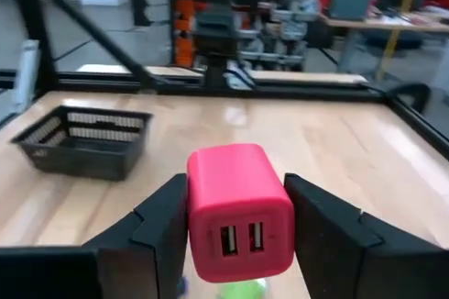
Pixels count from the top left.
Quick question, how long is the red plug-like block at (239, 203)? 5 centimetres
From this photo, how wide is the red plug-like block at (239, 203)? 3 centimetres
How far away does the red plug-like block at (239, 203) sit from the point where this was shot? 8 centimetres
